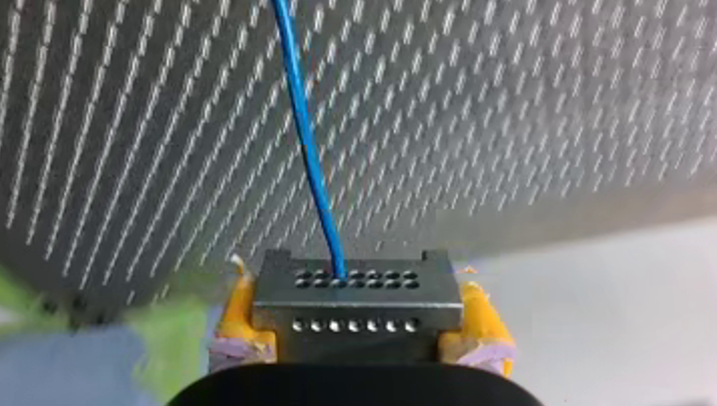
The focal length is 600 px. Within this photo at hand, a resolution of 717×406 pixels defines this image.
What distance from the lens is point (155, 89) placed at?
32.3cm

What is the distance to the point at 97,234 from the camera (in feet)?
1.362

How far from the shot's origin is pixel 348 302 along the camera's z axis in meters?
0.117

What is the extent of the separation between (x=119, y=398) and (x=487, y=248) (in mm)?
474

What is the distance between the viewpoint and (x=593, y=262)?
50.7cm

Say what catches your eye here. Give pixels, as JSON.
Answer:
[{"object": "thin blue cable", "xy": [308, 141]}]

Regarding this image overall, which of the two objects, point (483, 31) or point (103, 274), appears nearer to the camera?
point (483, 31)

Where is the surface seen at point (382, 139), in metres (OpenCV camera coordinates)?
(0.014, -0.037, 0.356)

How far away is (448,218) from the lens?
414 millimetres

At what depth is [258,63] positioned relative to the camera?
312mm

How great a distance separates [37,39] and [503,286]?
385mm

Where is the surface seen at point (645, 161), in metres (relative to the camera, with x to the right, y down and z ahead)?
(0.177, -0.025, 0.377)

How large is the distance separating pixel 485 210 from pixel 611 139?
3.55 inches

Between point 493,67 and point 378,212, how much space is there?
5.11 inches

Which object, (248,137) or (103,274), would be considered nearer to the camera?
(248,137)

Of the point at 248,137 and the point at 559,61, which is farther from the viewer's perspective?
the point at 248,137

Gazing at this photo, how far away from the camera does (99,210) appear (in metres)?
0.397

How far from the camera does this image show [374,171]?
37.7cm
